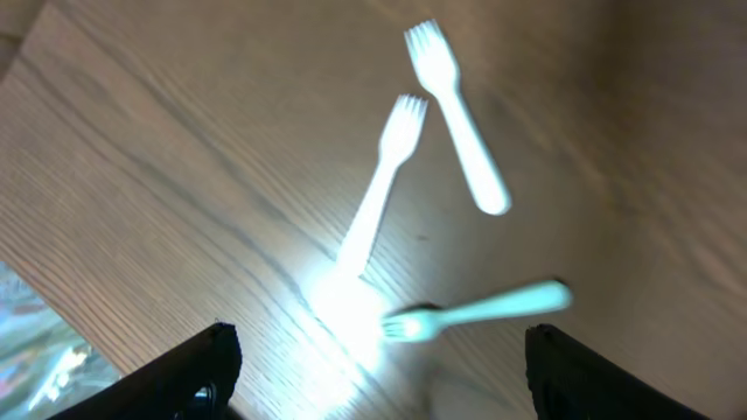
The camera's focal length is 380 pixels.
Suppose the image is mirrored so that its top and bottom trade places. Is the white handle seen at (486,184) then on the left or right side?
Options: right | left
right
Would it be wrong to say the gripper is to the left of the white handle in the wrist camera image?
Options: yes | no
no
